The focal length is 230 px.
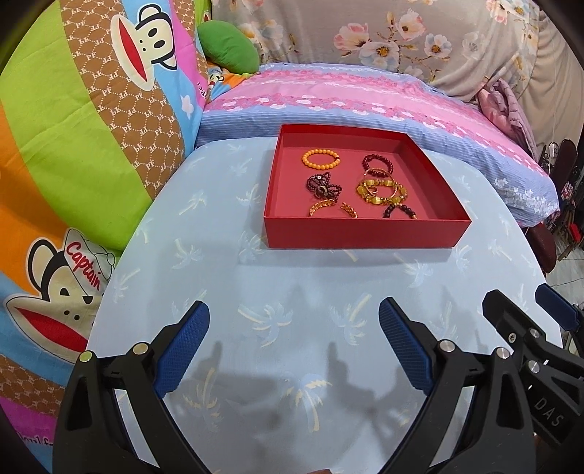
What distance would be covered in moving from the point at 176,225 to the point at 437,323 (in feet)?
1.111

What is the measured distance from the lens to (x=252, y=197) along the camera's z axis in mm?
309

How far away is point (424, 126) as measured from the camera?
0.441 m

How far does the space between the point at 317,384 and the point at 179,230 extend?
9.63 inches

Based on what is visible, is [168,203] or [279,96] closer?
[168,203]

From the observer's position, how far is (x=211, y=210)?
0.965 feet

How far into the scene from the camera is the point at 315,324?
195mm

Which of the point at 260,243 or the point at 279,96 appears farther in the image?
the point at 279,96

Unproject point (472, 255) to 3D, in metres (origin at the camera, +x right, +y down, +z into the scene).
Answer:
(0.246, 0.026, 0.233)

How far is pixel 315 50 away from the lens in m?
0.868

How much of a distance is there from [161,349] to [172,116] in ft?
1.382

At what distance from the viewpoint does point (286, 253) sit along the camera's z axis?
247 millimetres

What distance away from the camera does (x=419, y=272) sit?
0.223m

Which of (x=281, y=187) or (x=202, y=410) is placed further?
(x=281, y=187)

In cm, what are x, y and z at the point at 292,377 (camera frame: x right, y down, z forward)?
(0.0, 11.9, 16.3)

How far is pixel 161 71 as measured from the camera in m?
0.287

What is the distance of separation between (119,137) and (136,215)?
128mm

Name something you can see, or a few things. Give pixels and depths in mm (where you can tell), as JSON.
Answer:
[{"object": "round table", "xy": [226, 277], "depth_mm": 228}, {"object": "box", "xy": [365, 235], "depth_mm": 227}, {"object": "cartoon quilt", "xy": [73, 146]}, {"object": "dark red bracelet", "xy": [378, 164]}, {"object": "pink-and-blue pillow", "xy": [365, 98], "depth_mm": 553}, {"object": "orange bracelet", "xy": [321, 159]}]
